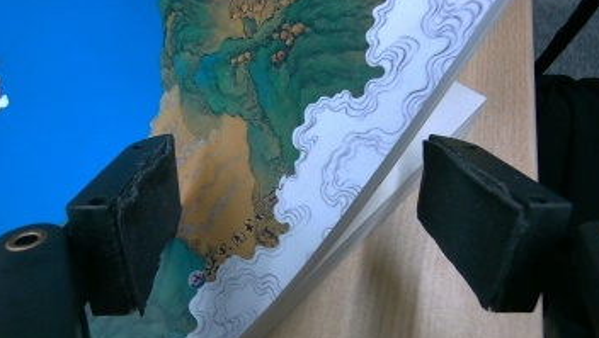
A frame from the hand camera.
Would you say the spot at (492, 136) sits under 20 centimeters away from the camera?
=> Yes
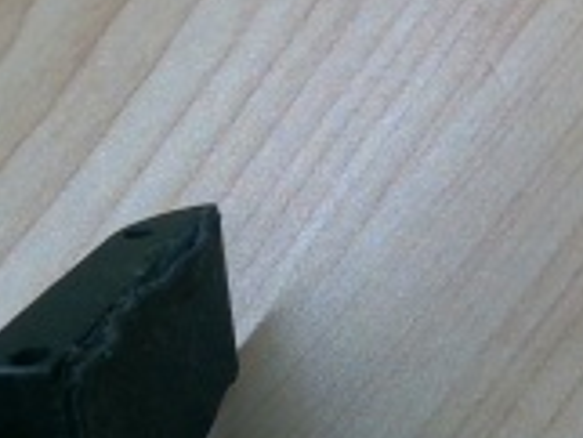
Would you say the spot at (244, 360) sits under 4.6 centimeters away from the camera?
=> No
